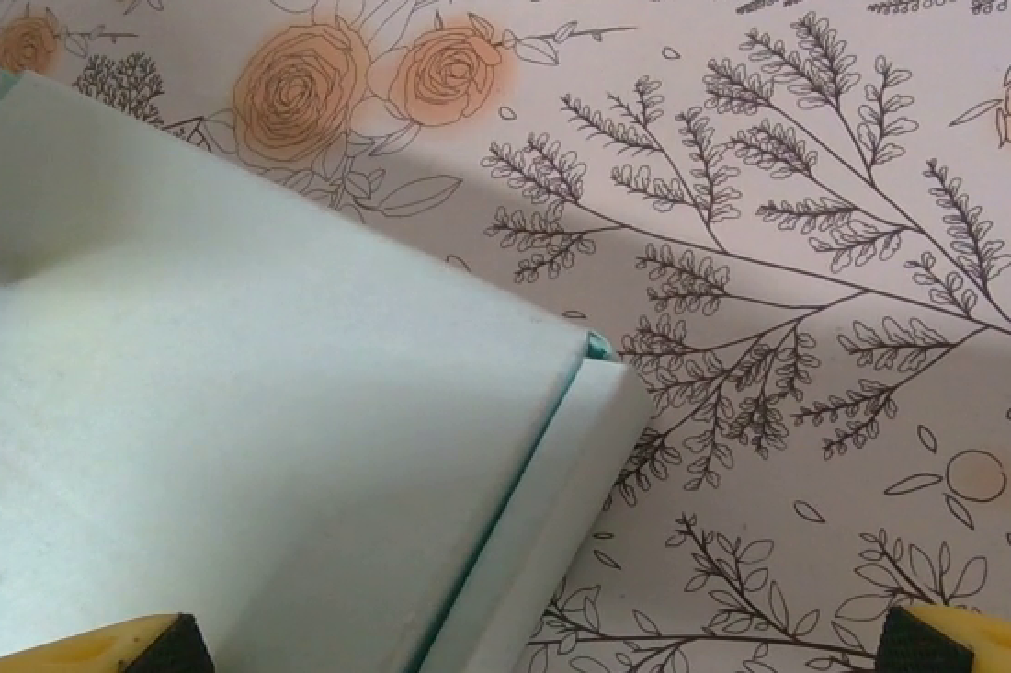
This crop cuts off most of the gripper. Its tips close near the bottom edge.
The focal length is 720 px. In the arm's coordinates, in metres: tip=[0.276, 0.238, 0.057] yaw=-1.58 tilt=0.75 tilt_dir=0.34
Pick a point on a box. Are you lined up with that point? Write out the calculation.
Box: pixel (219, 464)
Where the gripper would land, going straight down: (615, 616)
Offset right in the picture ≈ -0.050 m
Offset up in the picture ≈ 0.026 m
Picture right, in the arm's axes = (cos(yaw), sin(yaw)) = (cos(-1.58), sin(-1.58)) = (-0.009, -1.000)
Picture up, in the arm's axes = (-sin(yaw), cos(yaw)) = (1.000, -0.009)
Move = offset right × picture right + offset up × picture up = -0.050 × (-0.009, -1.000) + 0.026 × (1.000, -0.009) = (0.026, 0.050) m
Target = tip + move = (0.276, 0.238) + (0.026, 0.050) = (0.302, 0.288) m
Length of the move = √(0.026² + 0.050²) = 0.056 m
Lined up (within 0.02 m)? 0.056 ≥ 0.02, so no
